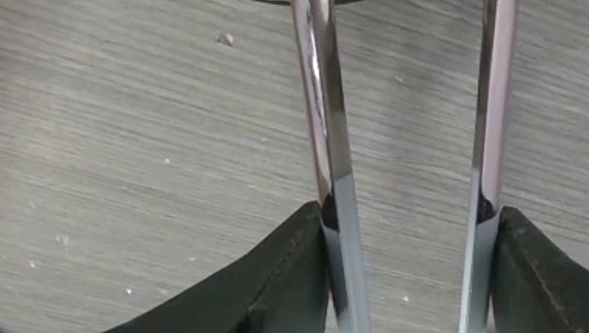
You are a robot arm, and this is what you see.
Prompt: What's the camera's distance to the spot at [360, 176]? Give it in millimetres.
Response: 202 millimetres.

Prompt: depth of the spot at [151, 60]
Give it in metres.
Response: 0.184 metres.

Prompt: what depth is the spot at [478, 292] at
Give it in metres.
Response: 0.132 metres.

